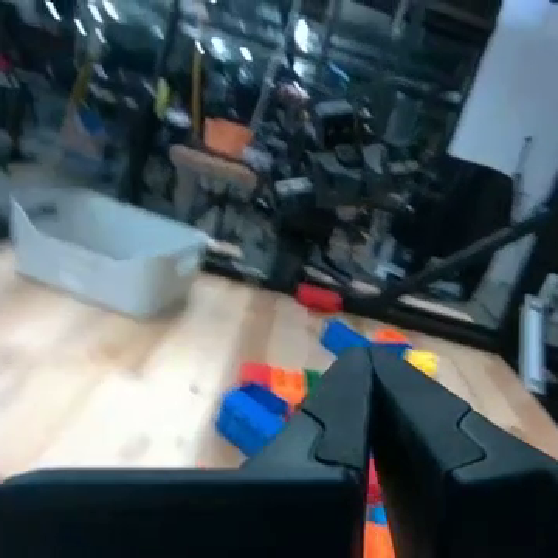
[request] how far forward must the claw go to be level with the long blue block at <248, 425>
Give it in m.
[reply] 0.227 meters from the fingertips.
[request] Work out how much the end effector should move sideways and vertically to point at the long blue block at <248, 425>. Give it in m.
[reply] 0.064 meters left and 0.177 meters down in the gripper's frame.
